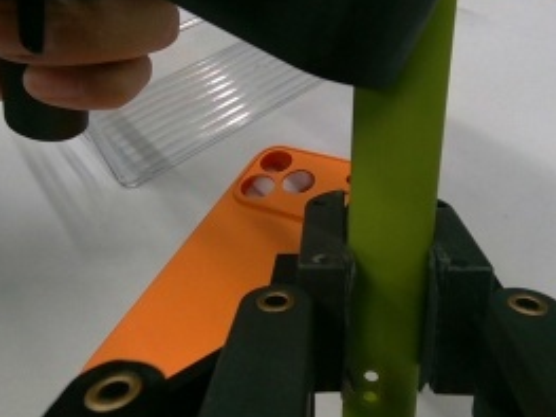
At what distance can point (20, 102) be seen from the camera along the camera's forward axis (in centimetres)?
16.9

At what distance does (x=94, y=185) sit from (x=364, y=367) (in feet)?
0.762

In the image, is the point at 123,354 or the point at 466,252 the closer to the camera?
the point at 466,252

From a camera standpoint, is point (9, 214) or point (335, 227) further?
point (9, 214)

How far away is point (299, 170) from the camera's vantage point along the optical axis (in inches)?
9.31

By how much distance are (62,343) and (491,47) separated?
12.33 inches

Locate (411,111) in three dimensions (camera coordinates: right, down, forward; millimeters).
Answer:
(21, -15, 68)

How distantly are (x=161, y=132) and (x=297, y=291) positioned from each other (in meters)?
0.249

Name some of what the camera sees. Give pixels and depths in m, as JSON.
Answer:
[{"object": "green case", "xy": [396, 204], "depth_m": 0.074}]

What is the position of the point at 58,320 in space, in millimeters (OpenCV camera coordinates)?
(-97, 50, 218)

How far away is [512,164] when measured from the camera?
229 millimetres

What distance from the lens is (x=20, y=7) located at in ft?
0.406

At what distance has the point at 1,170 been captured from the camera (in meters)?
0.307

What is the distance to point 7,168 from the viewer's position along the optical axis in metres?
0.307

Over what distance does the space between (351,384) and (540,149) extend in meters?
0.204

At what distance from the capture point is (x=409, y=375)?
8.6 cm

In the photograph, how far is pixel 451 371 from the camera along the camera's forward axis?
0.252 ft

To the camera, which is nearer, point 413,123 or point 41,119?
point 413,123
